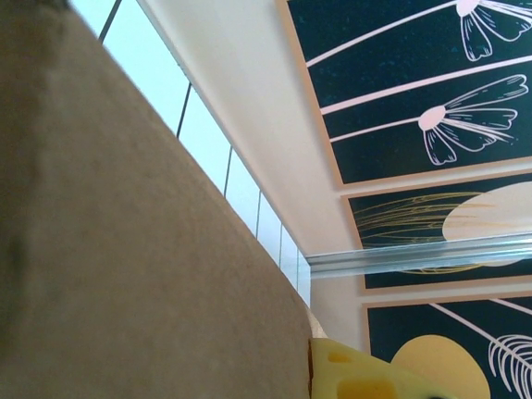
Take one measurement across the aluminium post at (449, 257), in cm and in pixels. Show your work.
Actual span ≈ 5.5 cm
Edge pixels: (448, 241), (451, 267)
Span in the image = √((451 - 448)² + (267 - 241)²) = 26 px
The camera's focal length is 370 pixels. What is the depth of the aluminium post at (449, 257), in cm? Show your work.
Distance = focal length · actual span / span in the image = 370 · 5.5 / 26 = 78.3 cm
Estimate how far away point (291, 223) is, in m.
0.707
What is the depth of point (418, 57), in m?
0.391
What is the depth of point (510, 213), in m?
0.663
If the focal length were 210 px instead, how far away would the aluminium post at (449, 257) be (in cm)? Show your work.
Distance = focal length · actual span / span in the image = 210 · 5.5 / 26 = 44.4 cm
